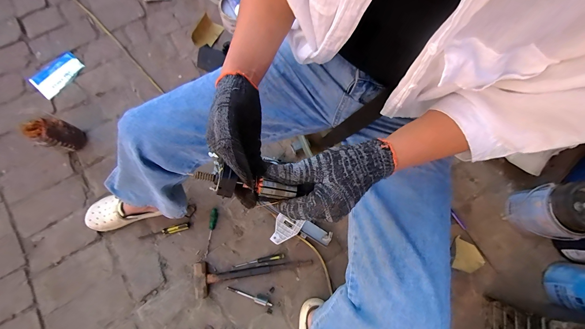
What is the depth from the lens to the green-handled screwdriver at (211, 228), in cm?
81.8
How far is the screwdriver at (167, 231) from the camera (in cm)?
80.8
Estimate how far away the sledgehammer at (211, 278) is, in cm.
78.3
